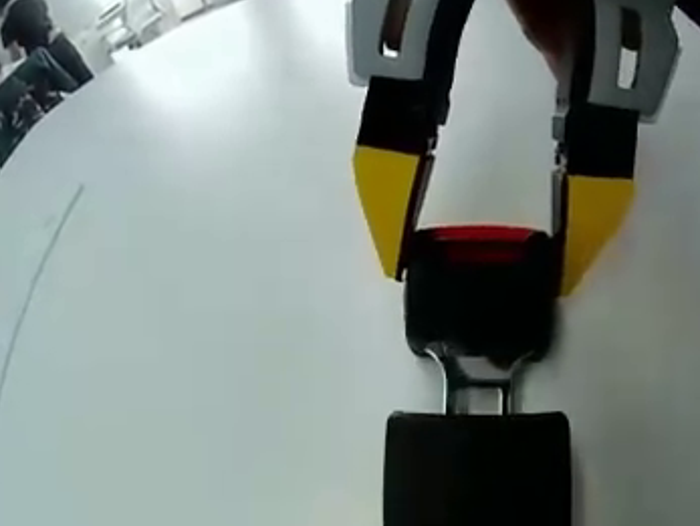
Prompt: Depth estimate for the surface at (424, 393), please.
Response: The surface at (424, 393) appears at a camera distance of 13.8 centimetres.

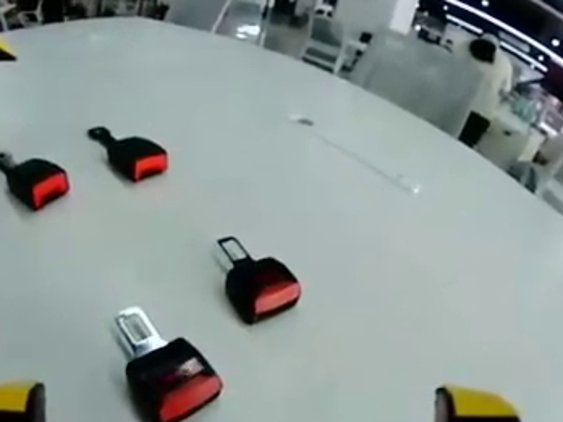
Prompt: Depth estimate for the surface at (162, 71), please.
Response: The surface at (162, 71) appears at a camera distance of 74.7 centimetres.

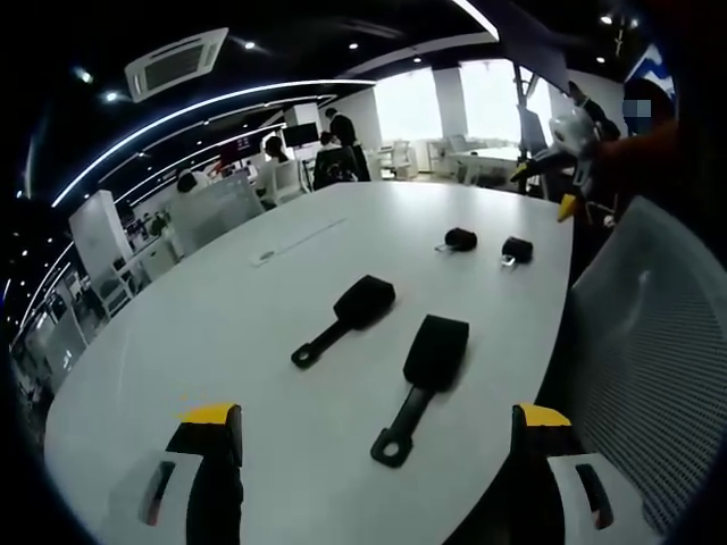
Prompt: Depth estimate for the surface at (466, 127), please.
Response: The surface at (466, 127) appears at a camera distance of 330.6 centimetres.

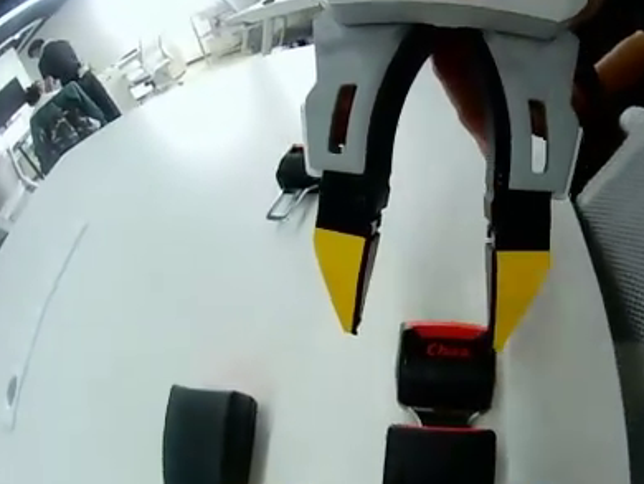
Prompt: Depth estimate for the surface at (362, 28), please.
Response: The surface at (362, 28) appears at a camera distance of 11.3 centimetres.

